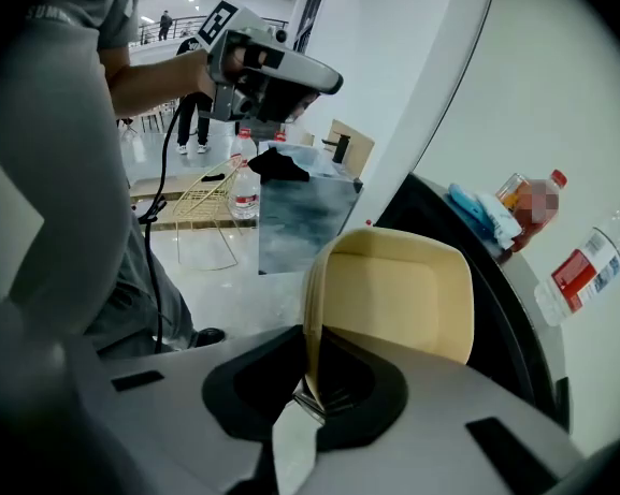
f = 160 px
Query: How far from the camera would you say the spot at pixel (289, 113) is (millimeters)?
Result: 186 mm
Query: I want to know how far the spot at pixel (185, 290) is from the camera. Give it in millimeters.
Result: 966 mm
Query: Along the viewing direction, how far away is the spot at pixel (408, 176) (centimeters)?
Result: 20.8 cm
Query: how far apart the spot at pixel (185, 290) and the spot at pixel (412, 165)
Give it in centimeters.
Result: 162.0 cm
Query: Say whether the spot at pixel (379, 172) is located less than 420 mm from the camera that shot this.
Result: No
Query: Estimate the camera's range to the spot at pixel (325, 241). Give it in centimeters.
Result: 107.3 cm
